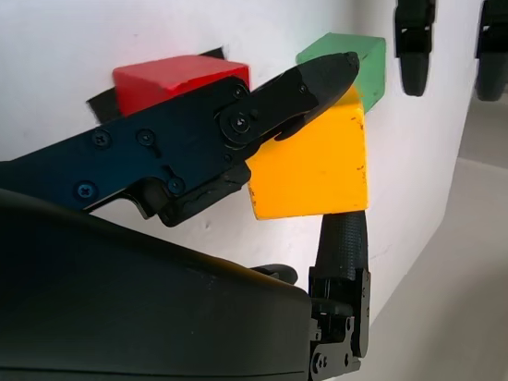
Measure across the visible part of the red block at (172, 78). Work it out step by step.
Physical size ≈ 6.0 cm
Endpoints: (116, 92), (242, 63)
Size in pixels = √((242 − 116)² + (92 − 63)²) = 129 px
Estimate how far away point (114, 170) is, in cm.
7.5
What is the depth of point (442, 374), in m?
0.838
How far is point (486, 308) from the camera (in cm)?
92.9
